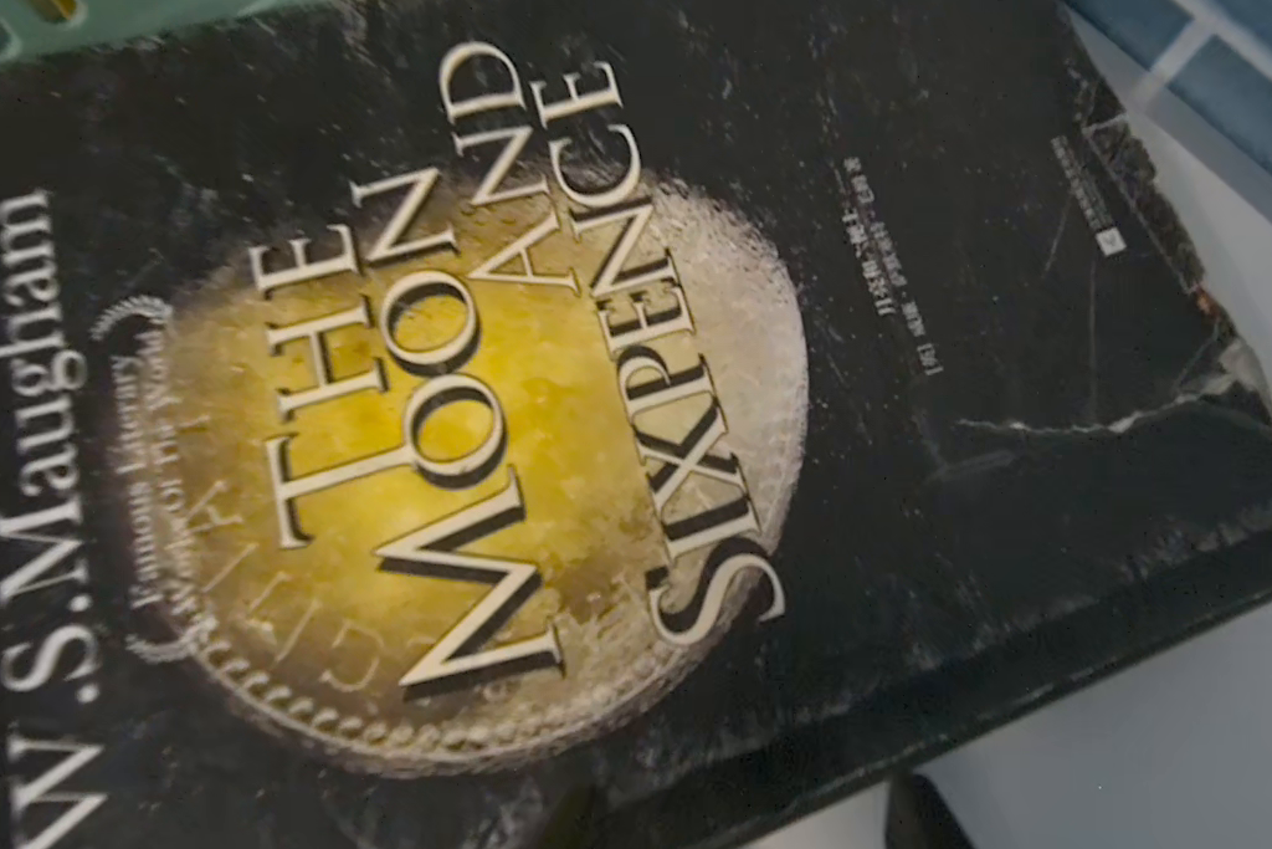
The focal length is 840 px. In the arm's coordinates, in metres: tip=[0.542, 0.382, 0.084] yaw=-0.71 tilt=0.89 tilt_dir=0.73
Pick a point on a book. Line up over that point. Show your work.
Book: at (554, 402)
Going straight down, the gripper lands at: (695, 791)
Offset right in the picture ≈ -0.026 m
Offset up in the picture ≈ 0.054 m
Picture right, in the arm's axes = (cos(yaw), sin(yaw)) = (cos(-0.71), sin(-0.71)) = (0.758, -0.652)
Picture up, in the arm's axes = (-sin(yaw), cos(yaw)) = (0.652, 0.758)
Move = offset right × picture right + offset up × picture up = -0.026 × (0.758, -0.652) + 0.054 × (0.652, 0.758) = (0.016, 0.058) m
Target = tip + move = (0.542, 0.382) + (0.016, 0.058) = (0.558, 0.440) m
Distance to move = √(0.016² + 0.058²) = 0.060 m
Lined up before the move (within 0.02 m)? 0.060 ≥ 0.02, so no
